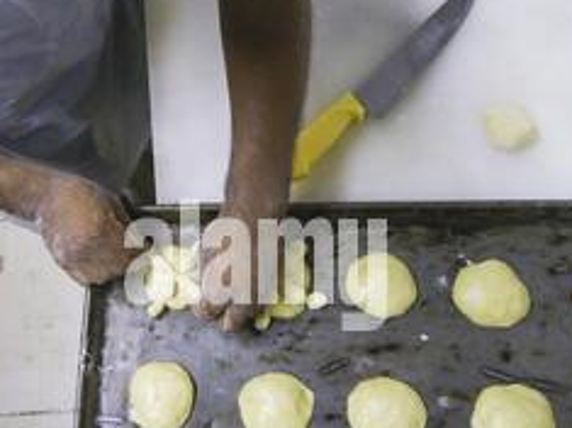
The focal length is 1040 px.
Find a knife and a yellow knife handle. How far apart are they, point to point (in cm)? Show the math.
Knife: at (385, 81), depth ≈ 113.4 cm
Yellow knife handle: at (327, 132), depth ≈ 111.0 cm
Gap across the image ≈ 8.8 cm
Depth gap = 113.4 − 111.0 = 2.4 cm
Distance = √(gap across the image² + depth gap²) = √(8.8² + 2.4²) = 9.1 cm
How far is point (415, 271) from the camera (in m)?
1.065
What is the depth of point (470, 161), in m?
1.134
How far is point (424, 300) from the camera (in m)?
1.058
